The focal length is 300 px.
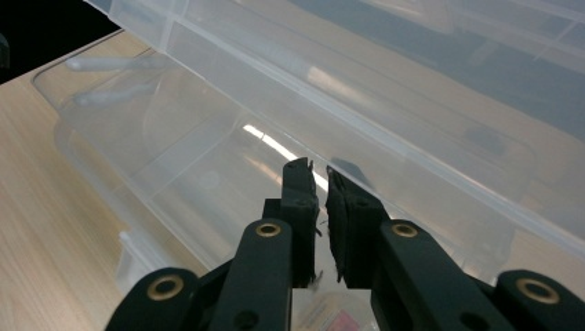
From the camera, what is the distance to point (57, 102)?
0.398 m

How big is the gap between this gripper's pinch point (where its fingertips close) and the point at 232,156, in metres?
0.246

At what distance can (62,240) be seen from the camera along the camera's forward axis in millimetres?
290

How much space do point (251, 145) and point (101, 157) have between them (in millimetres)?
173

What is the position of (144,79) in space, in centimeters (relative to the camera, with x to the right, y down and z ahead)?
(-20.9, -12.2, 42.2)

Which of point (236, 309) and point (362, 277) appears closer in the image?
point (236, 309)

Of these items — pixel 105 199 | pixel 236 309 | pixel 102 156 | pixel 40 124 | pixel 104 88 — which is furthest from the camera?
pixel 104 88

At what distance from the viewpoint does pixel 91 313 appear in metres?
0.253

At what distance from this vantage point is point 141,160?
34.2cm

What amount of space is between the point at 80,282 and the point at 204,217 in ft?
0.393

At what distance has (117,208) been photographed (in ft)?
0.999

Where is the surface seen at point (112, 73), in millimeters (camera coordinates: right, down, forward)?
(-259, -132, 429)

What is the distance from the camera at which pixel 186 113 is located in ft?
1.260

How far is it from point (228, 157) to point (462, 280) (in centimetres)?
30.7

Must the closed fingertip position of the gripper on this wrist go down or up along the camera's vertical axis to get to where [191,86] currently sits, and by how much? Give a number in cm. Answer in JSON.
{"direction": "up", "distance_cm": 11.6}

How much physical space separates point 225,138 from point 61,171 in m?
0.186

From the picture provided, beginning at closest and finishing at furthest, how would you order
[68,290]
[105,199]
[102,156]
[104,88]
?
[68,290]
[105,199]
[102,156]
[104,88]

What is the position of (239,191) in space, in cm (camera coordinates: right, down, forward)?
(-5.6, 2.7, 31.9)

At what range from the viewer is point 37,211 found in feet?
1.010

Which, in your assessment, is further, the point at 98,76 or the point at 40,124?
the point at 98,76

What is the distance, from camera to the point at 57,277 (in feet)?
0.883

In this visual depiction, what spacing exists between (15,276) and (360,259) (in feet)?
1.107

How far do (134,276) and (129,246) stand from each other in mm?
35

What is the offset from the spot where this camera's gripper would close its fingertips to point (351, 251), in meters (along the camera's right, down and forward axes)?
(0.007, 0.017, -0.031)

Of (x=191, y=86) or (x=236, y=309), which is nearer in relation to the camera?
(x=236, y=309)

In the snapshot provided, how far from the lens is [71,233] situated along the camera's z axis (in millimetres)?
294

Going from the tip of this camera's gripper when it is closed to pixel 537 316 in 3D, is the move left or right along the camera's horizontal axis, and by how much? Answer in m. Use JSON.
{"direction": "right", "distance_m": 0.034}
